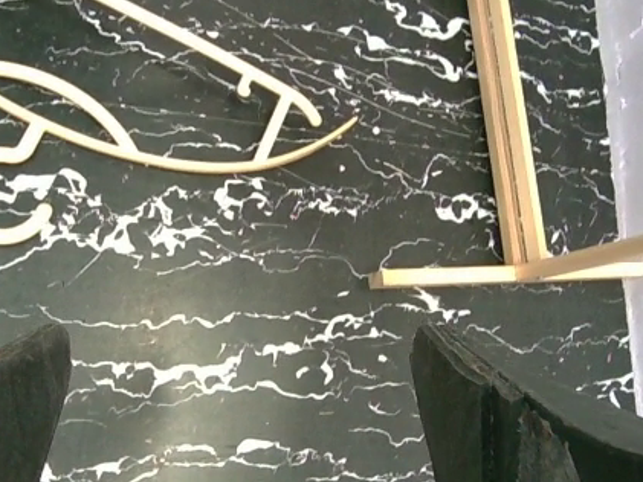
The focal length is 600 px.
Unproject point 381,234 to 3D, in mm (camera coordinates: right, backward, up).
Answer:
(48, -496, 5)

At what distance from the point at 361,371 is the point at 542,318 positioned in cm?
18.4

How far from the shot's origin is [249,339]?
43.6 centimetres

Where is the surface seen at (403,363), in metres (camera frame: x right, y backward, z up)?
(0.065, -0.480, -0.098)

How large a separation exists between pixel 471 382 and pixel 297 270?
35.5 centimetres

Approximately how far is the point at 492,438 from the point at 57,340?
97mm

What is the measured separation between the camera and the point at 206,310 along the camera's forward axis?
428 millimetres

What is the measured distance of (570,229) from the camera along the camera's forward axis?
1.882 ft

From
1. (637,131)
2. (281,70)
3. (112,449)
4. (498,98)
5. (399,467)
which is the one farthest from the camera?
(637,131)

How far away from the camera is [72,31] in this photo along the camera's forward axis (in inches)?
17.01

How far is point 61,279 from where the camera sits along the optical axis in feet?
1.295

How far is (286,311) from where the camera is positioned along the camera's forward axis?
1.481 feet

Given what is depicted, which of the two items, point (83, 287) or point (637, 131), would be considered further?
point (637, 131)

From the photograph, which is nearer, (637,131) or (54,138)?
(54,138)

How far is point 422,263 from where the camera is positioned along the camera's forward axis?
0.505m

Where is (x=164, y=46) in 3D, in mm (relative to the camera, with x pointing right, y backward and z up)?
(-121, -457, 149)

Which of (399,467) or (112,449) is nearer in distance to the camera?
(112,449)

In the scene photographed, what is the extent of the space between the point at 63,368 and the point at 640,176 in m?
0.590

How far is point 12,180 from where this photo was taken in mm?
396

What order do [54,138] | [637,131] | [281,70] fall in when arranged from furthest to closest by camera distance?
[637,131]
[281,70]
[54,138]

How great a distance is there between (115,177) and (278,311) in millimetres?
154

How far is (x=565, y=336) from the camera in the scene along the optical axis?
0.546 meters

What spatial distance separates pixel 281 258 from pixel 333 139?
0.110m
